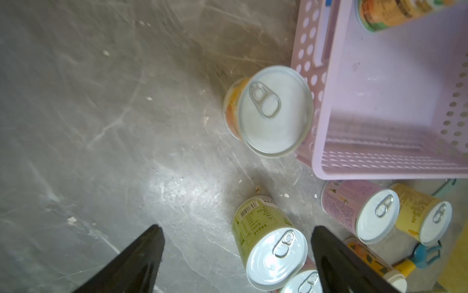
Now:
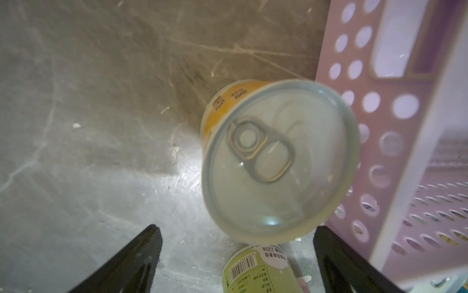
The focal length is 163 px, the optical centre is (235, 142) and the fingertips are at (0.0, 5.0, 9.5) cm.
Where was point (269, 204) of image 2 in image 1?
[268, 130]
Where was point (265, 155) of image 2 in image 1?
[266, 103]
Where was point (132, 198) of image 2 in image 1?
[176, 152]
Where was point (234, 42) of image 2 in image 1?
[244, 54]
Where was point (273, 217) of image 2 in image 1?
[271, 140]
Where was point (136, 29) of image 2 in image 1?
[191, 44]
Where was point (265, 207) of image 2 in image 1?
[266, 133]
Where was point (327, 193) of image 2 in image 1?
[299, 128]
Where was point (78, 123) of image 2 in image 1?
[151, 97]
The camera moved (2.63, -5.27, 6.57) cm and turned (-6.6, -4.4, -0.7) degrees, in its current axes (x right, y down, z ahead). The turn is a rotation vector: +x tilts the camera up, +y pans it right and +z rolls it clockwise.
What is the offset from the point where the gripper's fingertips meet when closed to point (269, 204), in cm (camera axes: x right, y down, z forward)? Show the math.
In image 1: (268, 130)
Lens distortion: small
With the camera's turn undone = (268, 130) rotated by (6.6, 4.4, 0.7) degrees = (282, 111)
Disparity in y = 111 - 204 = -93 px
Pixels from centre = 111 - 142 = -31 px
Depth = (focal length * move down - pixels from centre * move ahead) / disparity = (163 * (-5.27) - (-31) * 6.57) / (-93) = (-859.01 - (-203.67)) / (-93) = -655.34 / (-93) = 7.0 cm
Right of the camera: about 1.5 cm
Down from the camera: about 2.5 cm
Offset = (right, down, depth) - fingertips = (1.5, 2.5, 7.0) - (0.0, 5.0, 9.5) = (1.5, -2.5, -2.5) cm
Would closing now pinch that exact spot? no
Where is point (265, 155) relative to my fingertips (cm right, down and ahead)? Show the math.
In image 1: (266, 103)
Lens distortion: small, but non-square pixels can throw off triangulation
Estimated depth: about 7.1 cm
Right of the camera = (x - centre x) * depth / focal length = (265 - 235) * 7.1 / 163 = 1.3 cm
Down from the camera = (y - centre y) * depth / focal length = (155 - 142) * 7.1 / 163 = 0.6 cm
Offset = (right, down, depth) - fingertips = (1.3, 0.6, 7.1) - (0.0, 5.0, 9.5) = (1.3, -4.4, -2.4) cm
Would closing now pinch that exact spot? no
